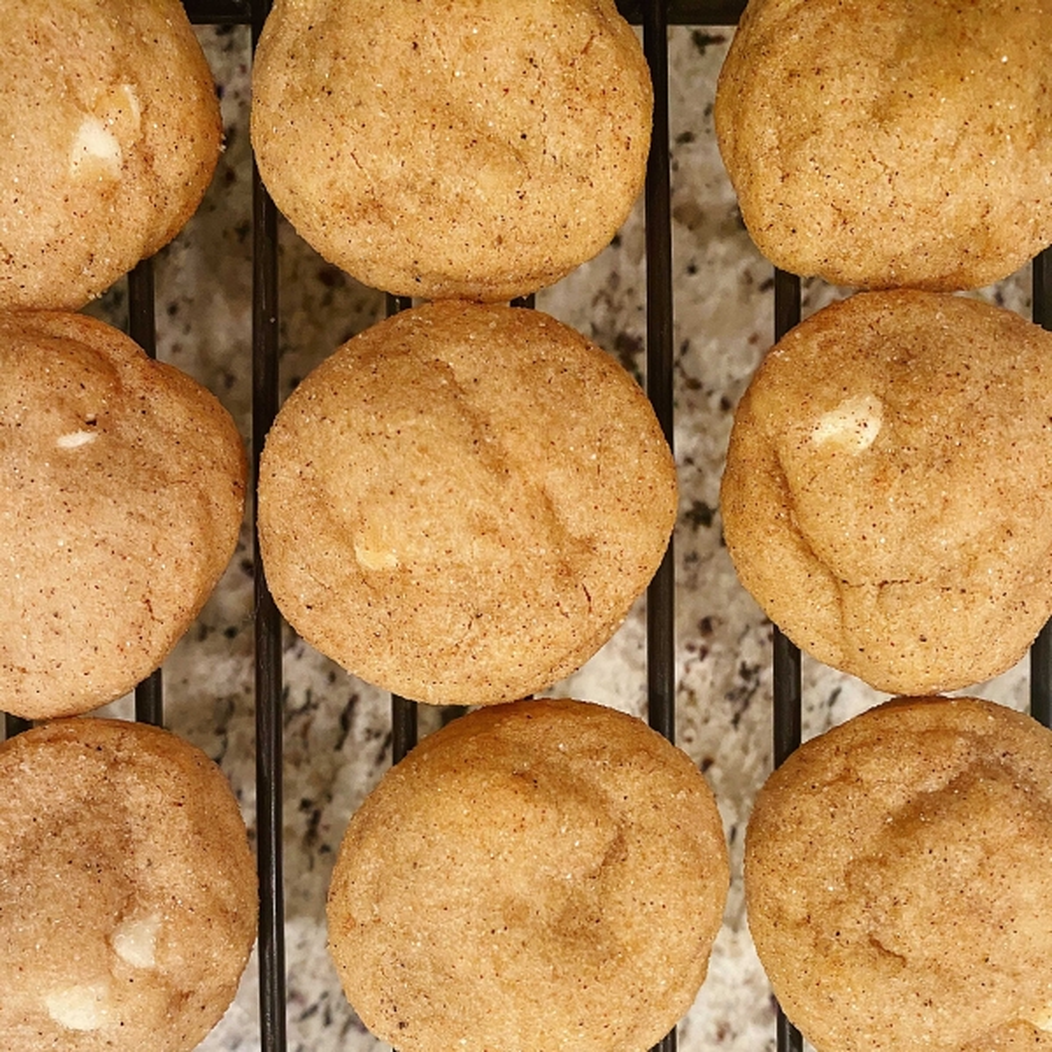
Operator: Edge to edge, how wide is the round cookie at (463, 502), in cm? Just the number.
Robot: 6.4
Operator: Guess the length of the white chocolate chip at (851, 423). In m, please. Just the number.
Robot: 0.012
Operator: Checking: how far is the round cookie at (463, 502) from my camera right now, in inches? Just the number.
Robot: 10.6
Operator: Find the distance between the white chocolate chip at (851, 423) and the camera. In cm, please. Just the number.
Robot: 27.5
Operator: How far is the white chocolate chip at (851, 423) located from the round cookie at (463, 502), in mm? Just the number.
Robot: 60
